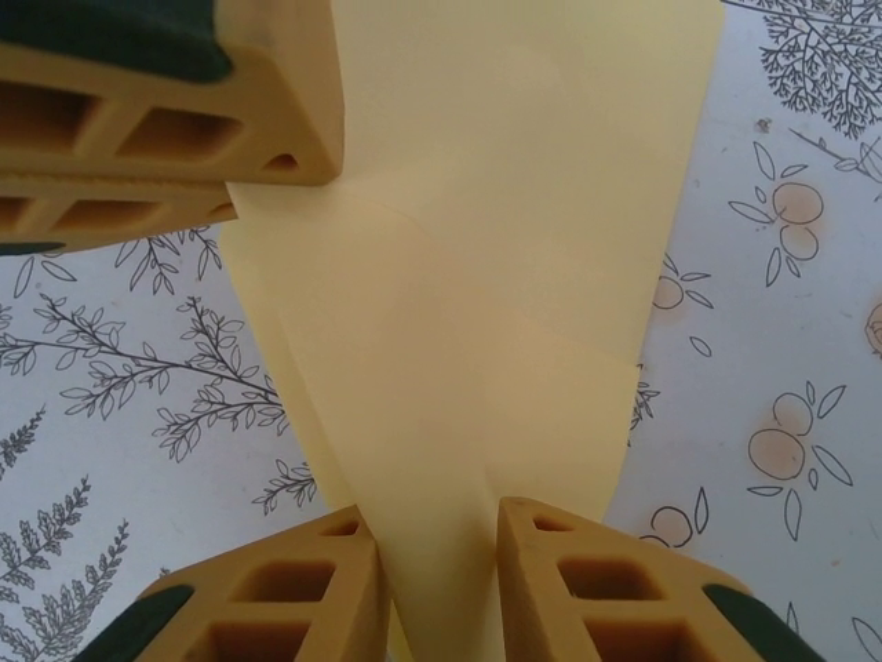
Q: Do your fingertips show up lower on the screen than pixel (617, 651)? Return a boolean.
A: False
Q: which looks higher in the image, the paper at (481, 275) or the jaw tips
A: The paper at (481, 275)
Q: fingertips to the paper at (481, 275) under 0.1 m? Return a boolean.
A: True
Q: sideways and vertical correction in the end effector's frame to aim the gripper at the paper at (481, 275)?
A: Right 0.008 m, up 0.030 m
